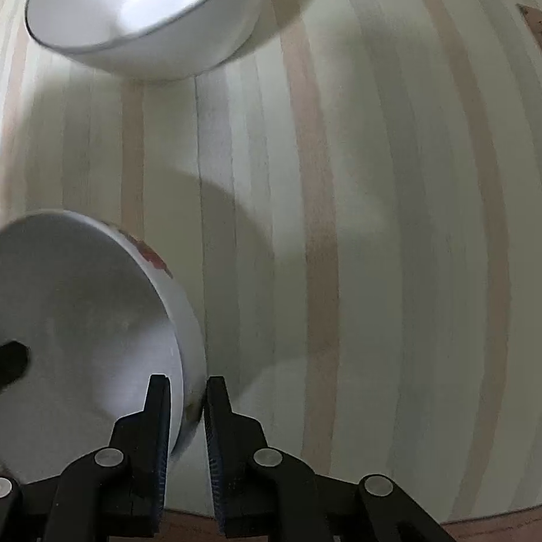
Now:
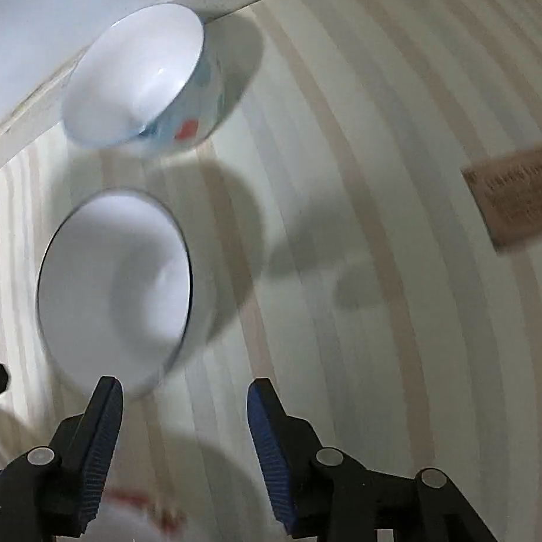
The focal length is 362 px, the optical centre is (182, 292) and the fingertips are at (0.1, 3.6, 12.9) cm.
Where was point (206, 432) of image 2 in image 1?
[211, 173]
